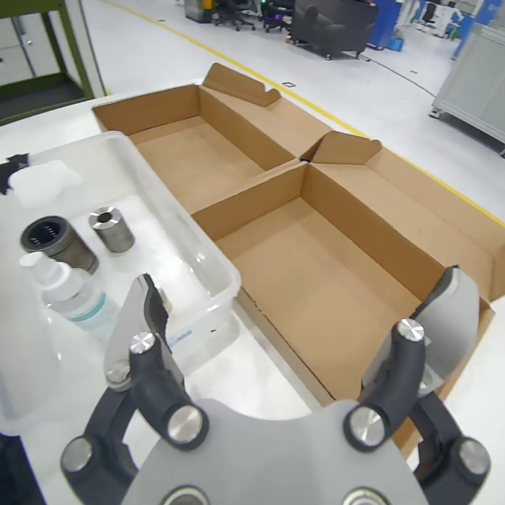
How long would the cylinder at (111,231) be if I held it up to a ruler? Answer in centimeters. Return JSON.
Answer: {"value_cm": 6.2}
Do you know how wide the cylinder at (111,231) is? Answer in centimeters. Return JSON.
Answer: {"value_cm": 3.7}
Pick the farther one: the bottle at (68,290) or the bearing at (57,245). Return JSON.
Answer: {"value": "bearing"}
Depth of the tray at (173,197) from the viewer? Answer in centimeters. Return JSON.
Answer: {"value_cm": 26.6}
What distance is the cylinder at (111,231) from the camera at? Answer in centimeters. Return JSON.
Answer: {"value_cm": 30.0}
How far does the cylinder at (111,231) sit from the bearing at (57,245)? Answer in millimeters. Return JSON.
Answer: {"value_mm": 58}
